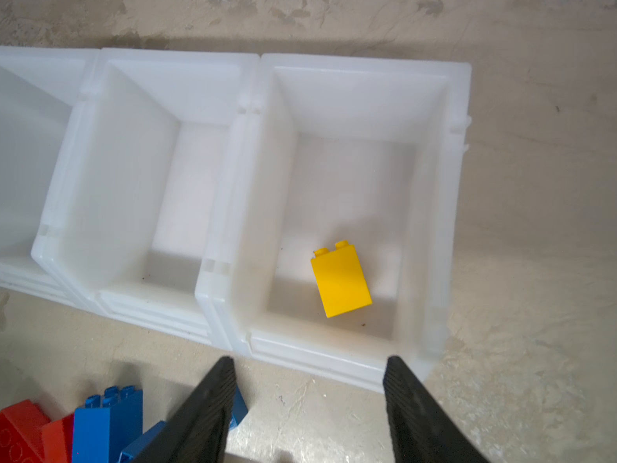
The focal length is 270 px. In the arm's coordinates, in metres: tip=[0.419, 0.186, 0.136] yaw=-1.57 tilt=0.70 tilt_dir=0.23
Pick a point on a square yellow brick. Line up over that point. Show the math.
Square yellow brick: at (339, 274)
Spot straight below the gripper: (335, 325)
Gap right in the picture ≈ 0.006 m
Gap up in the picture ≈ 0.036 m
Picture right, in the arm's axes = (cos(yaw), sin(yaw)) = (cos(-1.57), sin(-1.57)) = (0.001, -1.000)
Picture up, in the arm's axes = (-sin(yaw), cos(yaw)) = (1.000, 0.001)
Move = gap right × picture right + gap up × picture up = 0.006 × (0.001, -1.000) + 0.036 × (1.000, 0.001) = (0.036, -0.006) m
Target = tip + move = (0.419, 0.186) + (0.036, -0.006) = (0.455, 0.180) m
Distance to move = √(0.036² + (-0.006)²) = 0.036 m
Lined up to begin with (within 0.02 m)? 0.036 ≥ 0.02, so no
